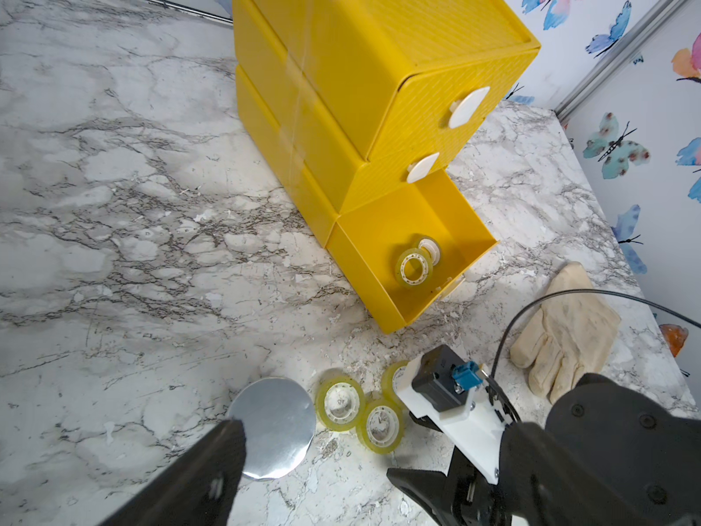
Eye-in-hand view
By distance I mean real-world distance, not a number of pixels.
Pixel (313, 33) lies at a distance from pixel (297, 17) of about 0.021 m.
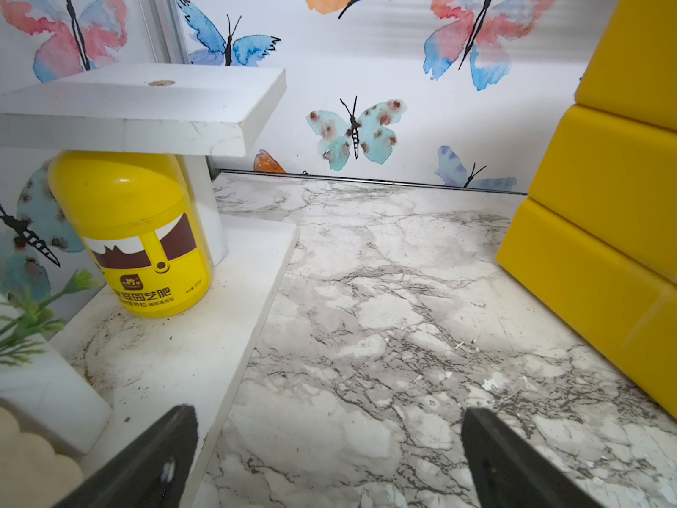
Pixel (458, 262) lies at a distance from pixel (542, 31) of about 0.305 m.
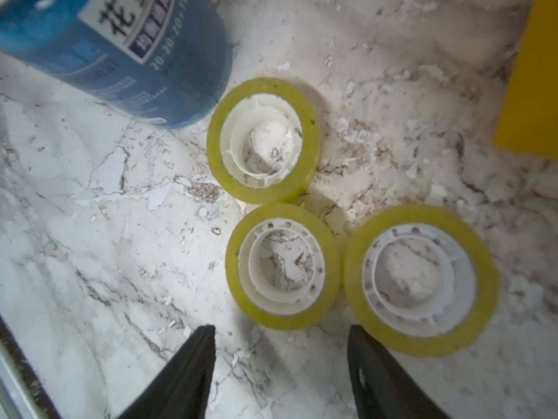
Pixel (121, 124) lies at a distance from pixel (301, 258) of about 0.120 m.
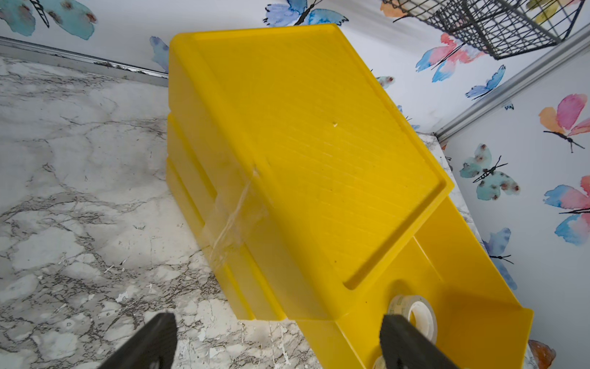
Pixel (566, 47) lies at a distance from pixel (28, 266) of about 1.011 m.
